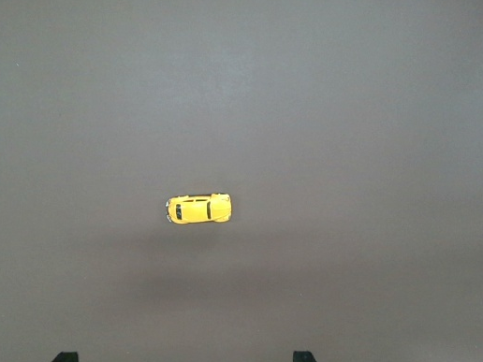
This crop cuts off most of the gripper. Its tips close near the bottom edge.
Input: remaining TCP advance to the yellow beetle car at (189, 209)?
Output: Looks like 0.438 metres.
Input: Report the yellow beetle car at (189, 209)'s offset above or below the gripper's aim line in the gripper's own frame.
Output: Move the gripper 0.042 metres up.
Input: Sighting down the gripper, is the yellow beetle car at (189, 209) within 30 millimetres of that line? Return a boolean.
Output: False
